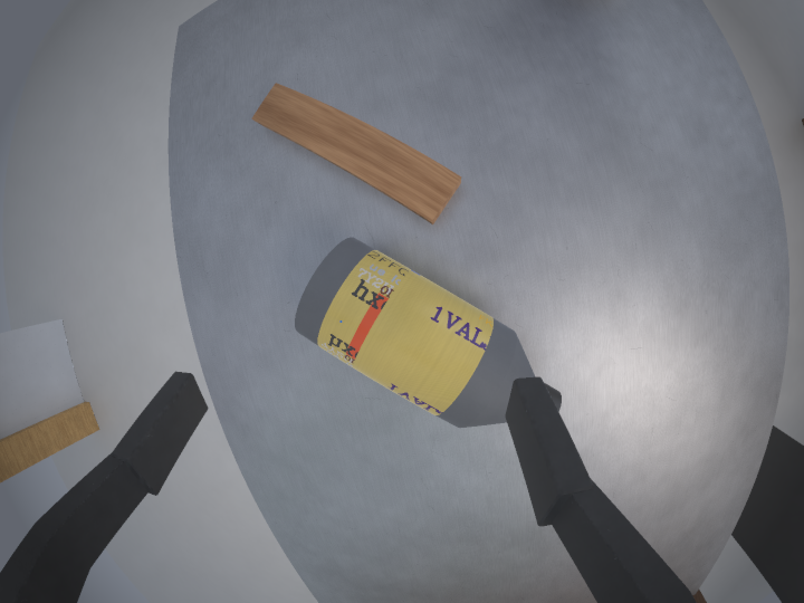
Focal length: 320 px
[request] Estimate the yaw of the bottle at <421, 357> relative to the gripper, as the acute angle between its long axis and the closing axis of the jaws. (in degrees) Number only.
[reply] 30
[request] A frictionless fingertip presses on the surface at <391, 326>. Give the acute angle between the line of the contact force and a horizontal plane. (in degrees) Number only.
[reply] 76
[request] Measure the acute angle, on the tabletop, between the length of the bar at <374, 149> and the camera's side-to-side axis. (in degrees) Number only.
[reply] 34
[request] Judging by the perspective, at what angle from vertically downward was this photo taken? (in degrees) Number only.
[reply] 12
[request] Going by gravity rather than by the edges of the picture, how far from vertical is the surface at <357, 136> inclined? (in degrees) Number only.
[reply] 90
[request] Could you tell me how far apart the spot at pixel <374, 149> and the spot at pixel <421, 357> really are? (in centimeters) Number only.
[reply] 12.6
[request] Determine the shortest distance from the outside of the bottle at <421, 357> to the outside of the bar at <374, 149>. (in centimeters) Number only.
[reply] 3.0
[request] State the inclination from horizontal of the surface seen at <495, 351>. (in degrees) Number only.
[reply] 42
